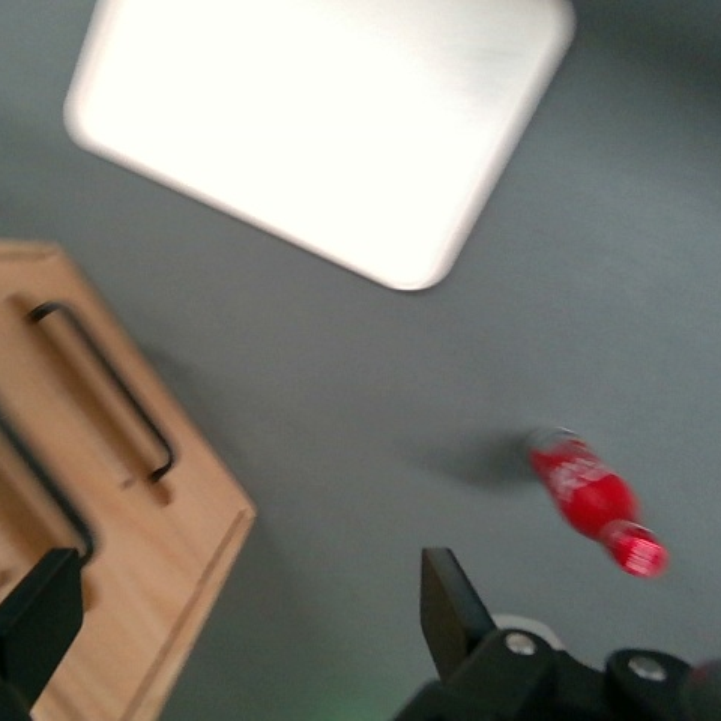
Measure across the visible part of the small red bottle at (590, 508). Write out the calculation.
Real size ≈ 5.1 cm
Endpoints: (573, 526), (621, 479)
Apparent size = √((621 - 573)² + (526 - 479)²) = 67 px
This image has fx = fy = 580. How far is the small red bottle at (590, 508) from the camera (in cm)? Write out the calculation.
Distance = focal length · real size / apparent size = 580 · 5.1 / 67 = 44.1 cm
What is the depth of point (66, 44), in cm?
54.5
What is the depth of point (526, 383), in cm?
53.8
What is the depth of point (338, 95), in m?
0.515
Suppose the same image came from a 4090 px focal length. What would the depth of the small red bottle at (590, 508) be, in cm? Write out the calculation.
Distance = focal length · real size / apparent size = 4090 · 5.1 / 67 = 311.3 cm
